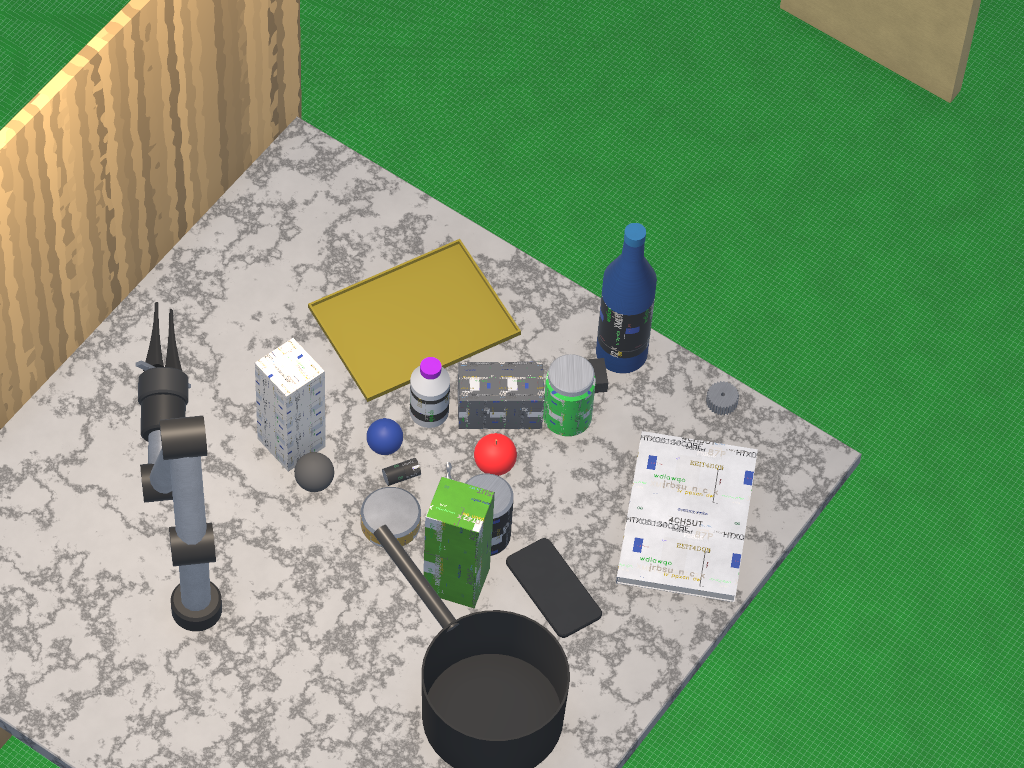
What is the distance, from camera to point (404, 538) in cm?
517.3

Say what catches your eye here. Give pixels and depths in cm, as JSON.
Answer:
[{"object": "jar", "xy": [569, 395], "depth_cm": 521.3}, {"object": "block", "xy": [600, 374], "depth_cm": 533.6}]

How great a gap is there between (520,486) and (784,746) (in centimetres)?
94.4

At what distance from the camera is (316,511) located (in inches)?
205.49

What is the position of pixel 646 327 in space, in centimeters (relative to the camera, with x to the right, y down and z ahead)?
(19.3, -8.1, 529.0)

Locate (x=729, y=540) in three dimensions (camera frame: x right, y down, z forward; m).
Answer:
(0.306, 0.220, 5.198)

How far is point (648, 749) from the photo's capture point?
5.959m

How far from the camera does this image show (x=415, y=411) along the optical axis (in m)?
5.282

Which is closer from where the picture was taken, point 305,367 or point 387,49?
point 305,367

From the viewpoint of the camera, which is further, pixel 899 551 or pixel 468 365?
pixel 899 551

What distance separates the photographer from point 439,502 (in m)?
4.994

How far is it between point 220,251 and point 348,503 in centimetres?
47.5

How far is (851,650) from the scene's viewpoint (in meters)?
6.074

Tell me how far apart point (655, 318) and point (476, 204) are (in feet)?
1.285

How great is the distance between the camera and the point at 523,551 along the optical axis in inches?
204.20

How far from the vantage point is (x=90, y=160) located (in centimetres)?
506.4

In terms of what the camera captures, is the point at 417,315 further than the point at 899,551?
No

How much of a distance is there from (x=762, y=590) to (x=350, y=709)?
1259 mm
